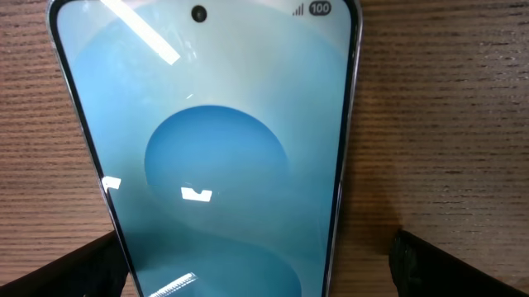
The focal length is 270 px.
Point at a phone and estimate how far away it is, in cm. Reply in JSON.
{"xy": [210, 81], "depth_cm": 6.8}
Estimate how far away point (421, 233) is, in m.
0.098
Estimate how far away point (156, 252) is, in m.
0.092
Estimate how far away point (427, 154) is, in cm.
8.4
